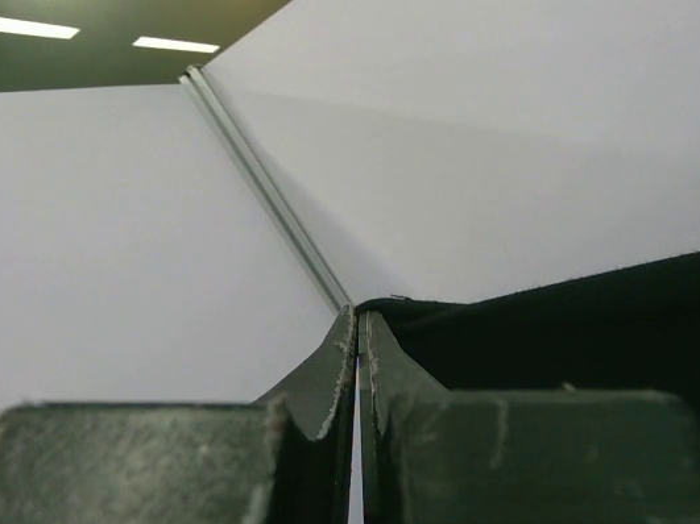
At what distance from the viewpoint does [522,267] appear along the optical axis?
755mm

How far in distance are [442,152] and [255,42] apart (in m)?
0.31

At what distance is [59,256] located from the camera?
0.50 metres

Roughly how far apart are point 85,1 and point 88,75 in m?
0.27

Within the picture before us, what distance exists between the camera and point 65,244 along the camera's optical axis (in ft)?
1.67

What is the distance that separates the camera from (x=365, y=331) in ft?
0.41

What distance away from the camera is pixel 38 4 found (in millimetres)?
1840

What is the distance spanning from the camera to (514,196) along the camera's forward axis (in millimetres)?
724

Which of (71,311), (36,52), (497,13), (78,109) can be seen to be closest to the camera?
(71,311)

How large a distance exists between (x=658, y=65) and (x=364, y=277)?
0.49m

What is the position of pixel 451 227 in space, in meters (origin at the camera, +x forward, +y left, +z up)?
(0.759, -0.150, 0.052)

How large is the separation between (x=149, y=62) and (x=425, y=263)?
6.191 feet

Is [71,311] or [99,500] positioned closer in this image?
[99,500]

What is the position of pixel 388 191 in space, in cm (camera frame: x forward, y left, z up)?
(76.1, -5.7, 10.4)

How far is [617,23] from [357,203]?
0.41m

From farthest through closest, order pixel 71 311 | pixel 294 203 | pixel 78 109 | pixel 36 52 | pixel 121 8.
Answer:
pixel 121 8 → pixel 36 52 → pixel 294 203 → pixel 78 109 → pixel 71 311

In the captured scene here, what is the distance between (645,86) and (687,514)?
0.75 m

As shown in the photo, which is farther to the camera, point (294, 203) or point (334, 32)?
point (294, 203)

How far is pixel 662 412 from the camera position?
0.03 meters

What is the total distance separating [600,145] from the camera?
26.61 inches

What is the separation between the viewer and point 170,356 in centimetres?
55.0

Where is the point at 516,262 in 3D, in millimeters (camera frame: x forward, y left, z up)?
(755, -246, -1)

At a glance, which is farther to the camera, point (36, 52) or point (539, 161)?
point (36, 52)
